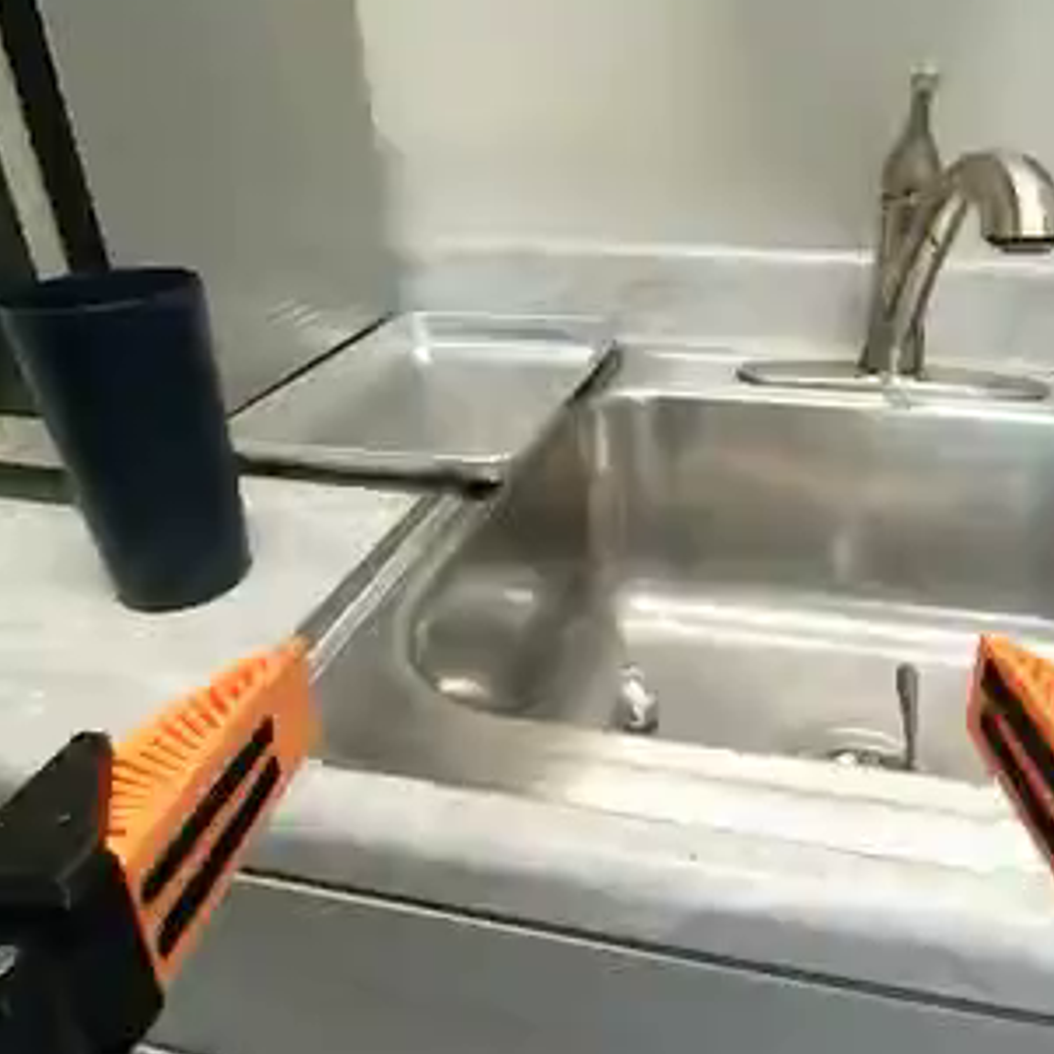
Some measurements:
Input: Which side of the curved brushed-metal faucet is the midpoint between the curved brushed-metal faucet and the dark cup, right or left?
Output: left
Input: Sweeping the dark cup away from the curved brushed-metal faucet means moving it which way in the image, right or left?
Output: left
